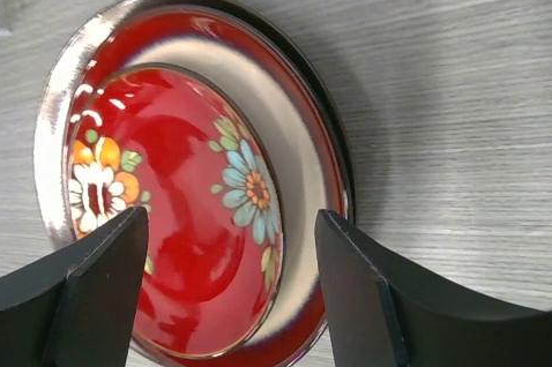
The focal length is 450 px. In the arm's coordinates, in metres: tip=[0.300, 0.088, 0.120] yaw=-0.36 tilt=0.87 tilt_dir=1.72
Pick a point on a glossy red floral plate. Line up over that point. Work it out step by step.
Glossy red floral plate: pixel (183, 111)
Where the gripper would land: (300, 187)
Gap right in the image ≈ -0.065 m
Gap up in the image ≈ 0.032 m
Image right, in the arm's axes = (cos(yaw), sin(yaw)) = (cos(-0.36), sin(-0.36)) = (0.936, -0.352)
Image up, in the arm's axes = (-sin(yaw), cos(yaw)) = (0.352, 0.936)
Move = gap right × image right + gap up × image up = -0.065 × (0.936, -0.352) + 0.032 × (0.352, 0.936) = (-0.050, 0.053) m
Target = tip + move = (0.300, 0.088) + (-0.050, 0.053) = (0.250, 0.141) m
Length of the move = √((-0.050)² + 0.053²) = 0.073 m
Lined up before the move (within 0.02 m)? 0.073 ≥ 0.02, so no
